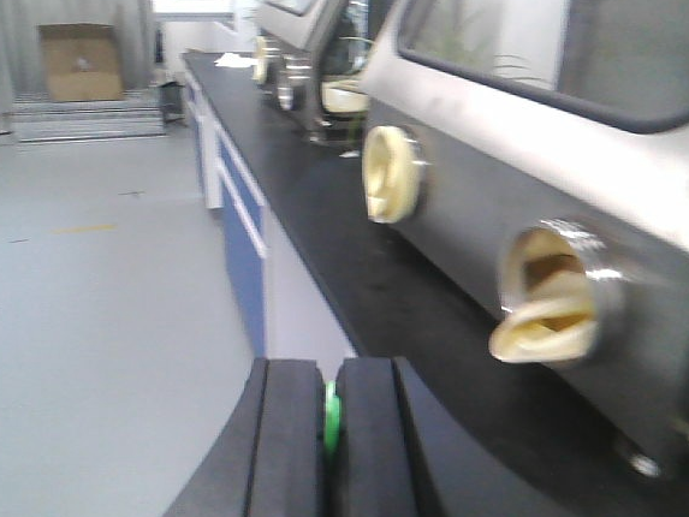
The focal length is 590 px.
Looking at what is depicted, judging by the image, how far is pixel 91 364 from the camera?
1.86m

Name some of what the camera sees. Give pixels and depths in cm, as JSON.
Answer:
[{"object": "green spoon", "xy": [332, 419], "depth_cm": 10.1}]

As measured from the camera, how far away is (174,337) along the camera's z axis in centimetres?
201.1

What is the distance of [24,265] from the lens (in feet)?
7.95

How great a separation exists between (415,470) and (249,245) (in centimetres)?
160.2

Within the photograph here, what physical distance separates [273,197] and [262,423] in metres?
1.09

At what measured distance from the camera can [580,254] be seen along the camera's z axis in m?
0.56

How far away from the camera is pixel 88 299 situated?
86.62 inches

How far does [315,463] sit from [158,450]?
1.62 meters

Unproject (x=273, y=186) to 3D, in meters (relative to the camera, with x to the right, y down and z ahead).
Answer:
(-0.147, -0.149, 1.223)

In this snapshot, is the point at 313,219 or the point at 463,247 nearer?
the point at 463,247

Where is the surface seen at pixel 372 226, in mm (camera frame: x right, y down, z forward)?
(49, -57, 1050)

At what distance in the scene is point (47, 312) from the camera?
2.12 metres

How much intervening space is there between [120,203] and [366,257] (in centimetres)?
244.1

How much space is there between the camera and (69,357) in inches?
74.46

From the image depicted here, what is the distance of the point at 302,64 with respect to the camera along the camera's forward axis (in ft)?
4.93

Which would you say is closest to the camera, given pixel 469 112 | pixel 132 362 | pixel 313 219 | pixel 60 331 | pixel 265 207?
pixel 469 112

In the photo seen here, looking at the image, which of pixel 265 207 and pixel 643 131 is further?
pixel 265 207
